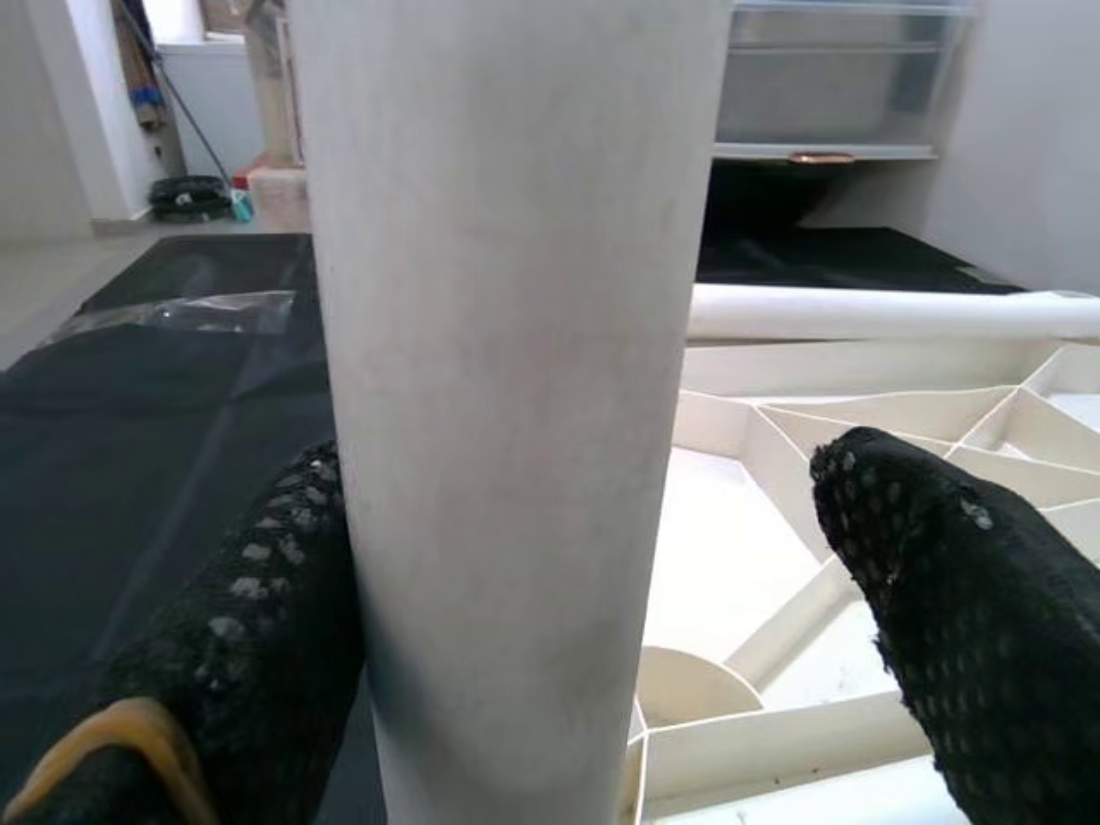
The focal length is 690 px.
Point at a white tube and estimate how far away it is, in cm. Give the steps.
Position in the image: (727, 313)
Endpoints: (893, 293), (893, 337)
Apparent span = 337 - 293 = 44 px
Real span ≈ 2.8 cm
Distance from the camera = focal length * real span / apparent span = 690 * 2.8 / 44 = 43.9 cm
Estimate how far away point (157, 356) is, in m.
0.47
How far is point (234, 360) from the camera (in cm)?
46.6
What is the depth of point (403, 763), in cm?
8.2
